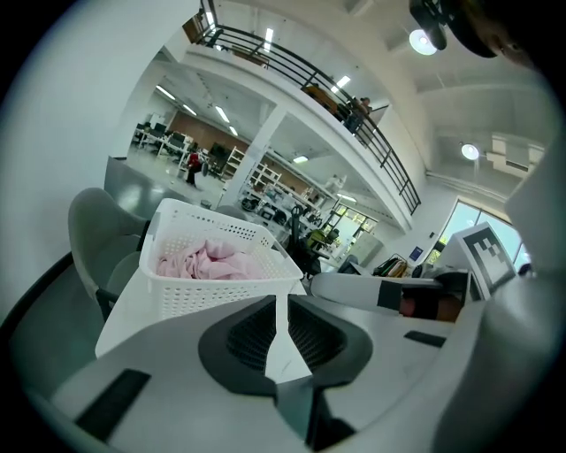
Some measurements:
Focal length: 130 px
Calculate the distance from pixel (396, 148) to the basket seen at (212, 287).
5.150 metres.
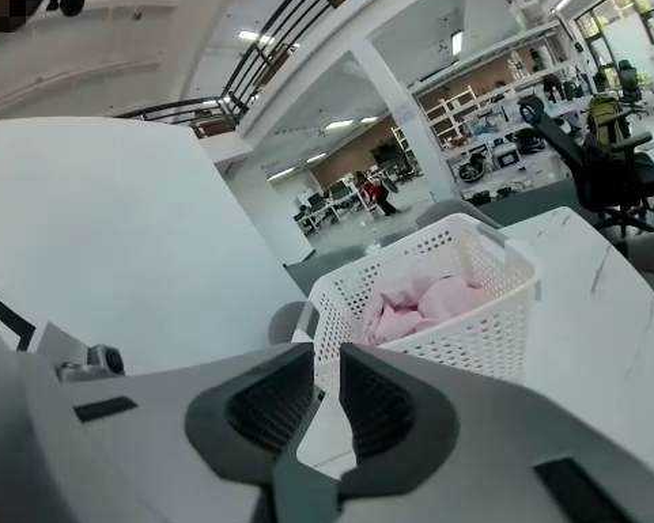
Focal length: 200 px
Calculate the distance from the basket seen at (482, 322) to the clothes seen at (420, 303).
0.153 metres.
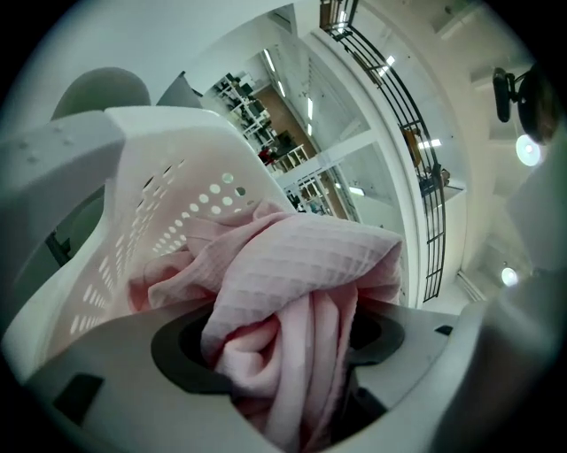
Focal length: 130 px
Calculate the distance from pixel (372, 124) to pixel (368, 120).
0.086 metres.
